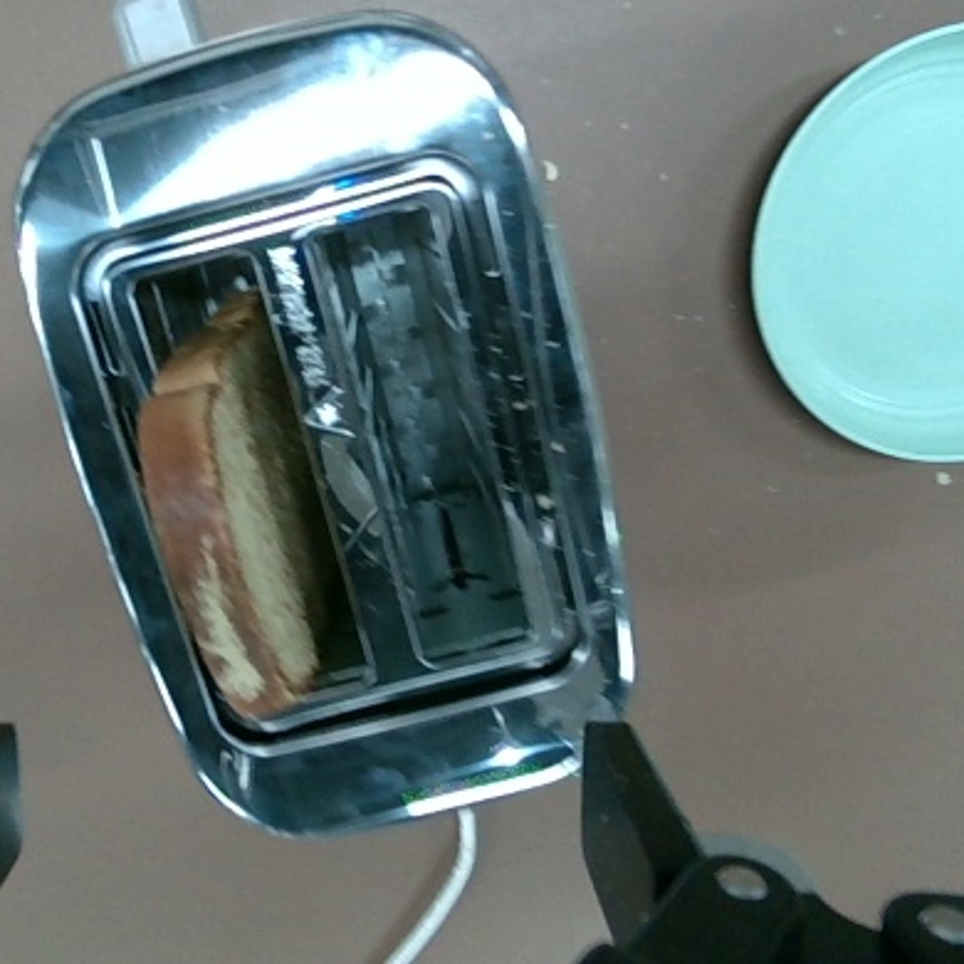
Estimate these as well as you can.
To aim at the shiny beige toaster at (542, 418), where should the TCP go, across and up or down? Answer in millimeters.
62 mm right, 41 mm up.
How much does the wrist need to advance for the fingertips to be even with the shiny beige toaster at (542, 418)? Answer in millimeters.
118 mm.
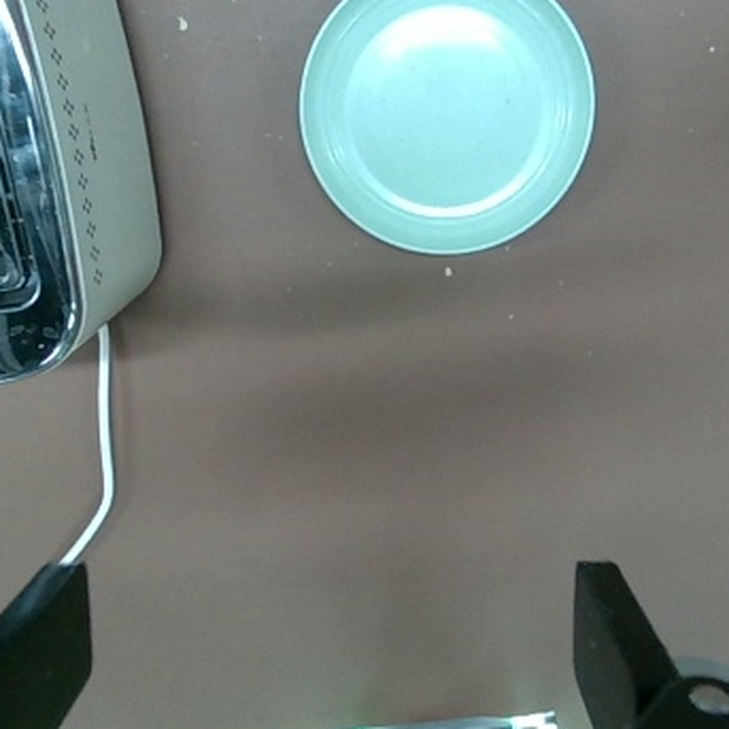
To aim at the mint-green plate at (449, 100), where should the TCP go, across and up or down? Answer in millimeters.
52 mm right, 142 mm up.
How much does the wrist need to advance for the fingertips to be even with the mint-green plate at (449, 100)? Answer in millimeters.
421 mm.
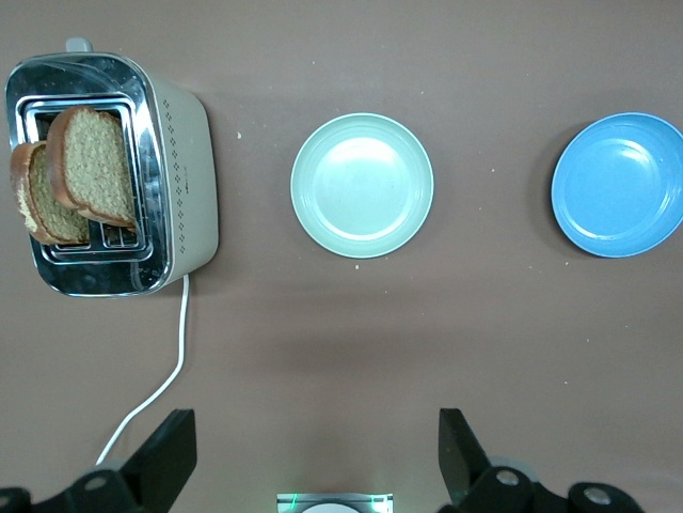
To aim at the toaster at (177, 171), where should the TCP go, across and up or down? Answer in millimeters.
177 mm left, 135 mm up.
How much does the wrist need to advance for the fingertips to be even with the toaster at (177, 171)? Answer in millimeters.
307 mm.
